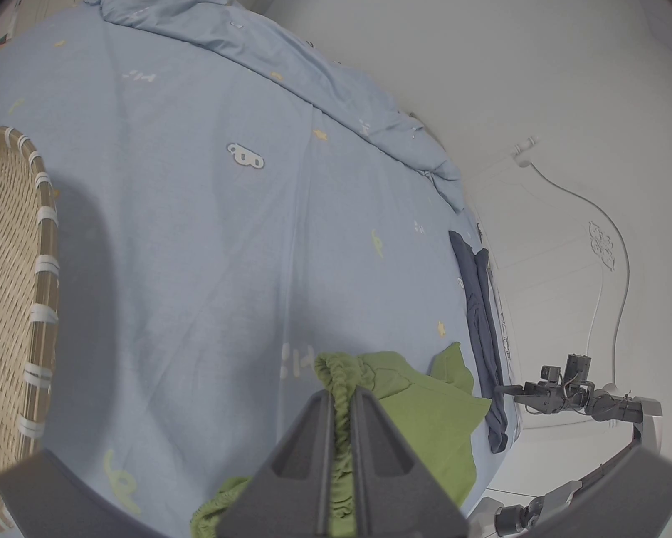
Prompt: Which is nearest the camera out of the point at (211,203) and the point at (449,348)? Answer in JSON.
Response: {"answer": "point at (211,203)"}

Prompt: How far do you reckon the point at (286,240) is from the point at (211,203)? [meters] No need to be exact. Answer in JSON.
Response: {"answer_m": 0.09}

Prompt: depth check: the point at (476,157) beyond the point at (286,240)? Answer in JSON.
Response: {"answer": true}

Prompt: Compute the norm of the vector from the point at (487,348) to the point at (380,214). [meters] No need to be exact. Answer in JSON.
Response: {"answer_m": 0.52}

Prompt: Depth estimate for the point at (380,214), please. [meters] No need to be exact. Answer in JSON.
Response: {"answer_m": 0.39}

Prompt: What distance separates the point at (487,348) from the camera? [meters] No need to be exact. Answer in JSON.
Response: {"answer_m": 0.53}

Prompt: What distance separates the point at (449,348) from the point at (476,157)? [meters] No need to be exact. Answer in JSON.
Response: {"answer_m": 1.39}

